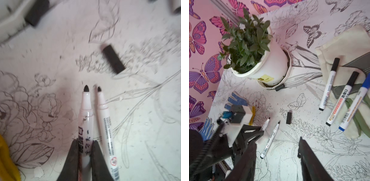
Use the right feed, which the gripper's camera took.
Does the blue cap at (368,80) lie left or right of the jaws?
right

How far forward is the blue cap at (368,80), measured from the fingertips along where the gripper points, in cm?
14.5

